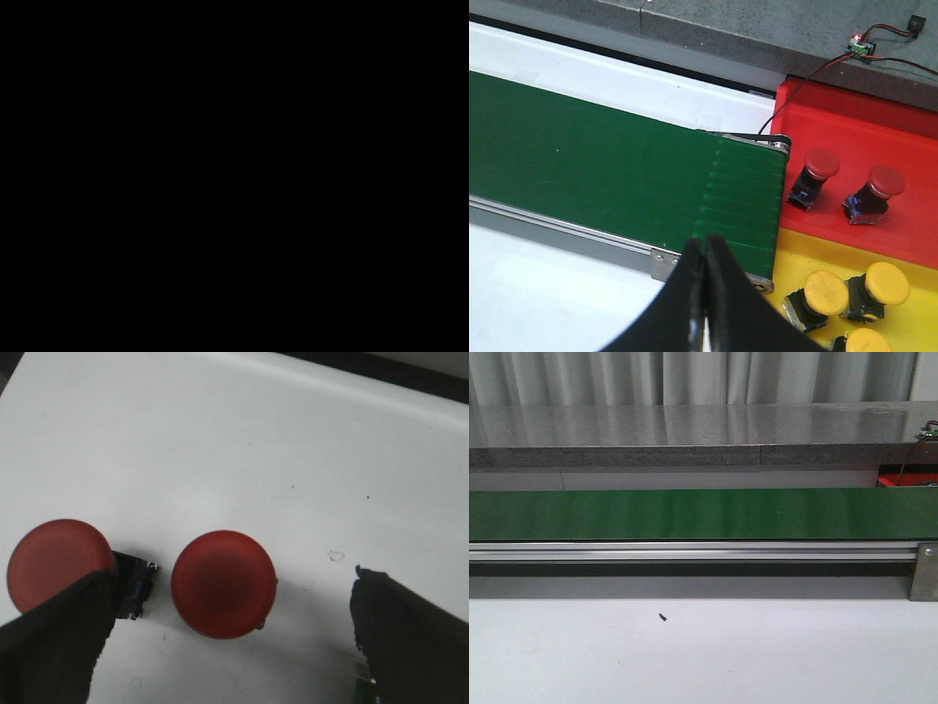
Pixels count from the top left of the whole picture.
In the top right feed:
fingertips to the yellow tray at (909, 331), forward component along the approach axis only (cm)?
19.2 centimeters
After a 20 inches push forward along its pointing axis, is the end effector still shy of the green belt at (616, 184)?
No
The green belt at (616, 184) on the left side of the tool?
Yes
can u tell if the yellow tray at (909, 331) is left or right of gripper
Right
